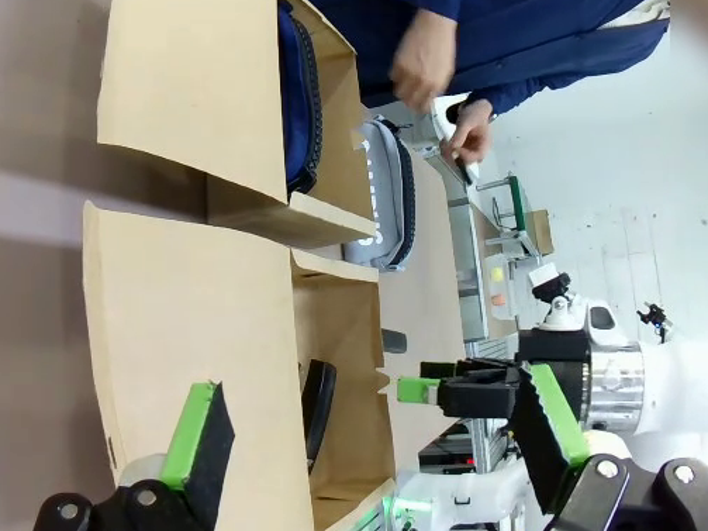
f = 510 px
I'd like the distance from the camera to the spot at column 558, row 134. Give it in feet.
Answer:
11.4
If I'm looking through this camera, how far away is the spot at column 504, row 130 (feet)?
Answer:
11.9
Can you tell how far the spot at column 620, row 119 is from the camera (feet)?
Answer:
10.8
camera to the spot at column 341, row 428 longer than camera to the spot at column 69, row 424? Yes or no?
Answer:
yes
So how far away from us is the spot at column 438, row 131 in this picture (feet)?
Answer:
4.7
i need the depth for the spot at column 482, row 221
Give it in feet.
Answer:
7.5
